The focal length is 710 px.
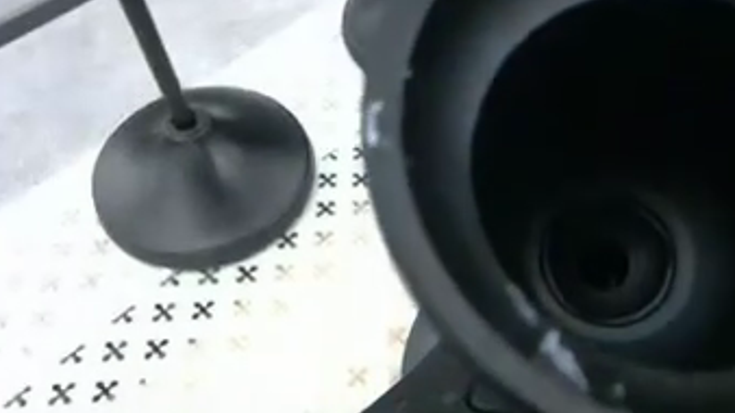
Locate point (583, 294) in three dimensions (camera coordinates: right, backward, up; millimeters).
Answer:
(29, -91, -12)

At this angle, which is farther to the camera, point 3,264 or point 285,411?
point 3,264

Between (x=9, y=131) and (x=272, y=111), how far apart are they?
5.348 feet

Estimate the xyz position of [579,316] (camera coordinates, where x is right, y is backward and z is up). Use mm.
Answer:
(28, -90, -14)

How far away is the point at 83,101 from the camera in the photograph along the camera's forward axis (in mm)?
1726

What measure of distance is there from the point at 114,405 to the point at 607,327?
0.574 feet

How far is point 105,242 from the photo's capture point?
25.2 cm

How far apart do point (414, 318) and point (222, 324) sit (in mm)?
58

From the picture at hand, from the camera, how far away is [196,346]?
227mm

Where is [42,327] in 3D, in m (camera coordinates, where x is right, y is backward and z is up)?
(-0.096, -0.236, -0.036)

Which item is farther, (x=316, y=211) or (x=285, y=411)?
(x=316, y=211)

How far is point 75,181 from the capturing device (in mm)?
266

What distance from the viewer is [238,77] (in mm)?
283

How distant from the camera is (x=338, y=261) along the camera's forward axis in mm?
234

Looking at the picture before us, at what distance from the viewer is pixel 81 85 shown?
1.759m

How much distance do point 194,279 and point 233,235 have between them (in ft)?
0.074

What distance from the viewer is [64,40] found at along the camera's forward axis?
1.873m

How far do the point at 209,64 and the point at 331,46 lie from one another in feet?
5.086

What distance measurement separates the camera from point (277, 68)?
28.3 cm
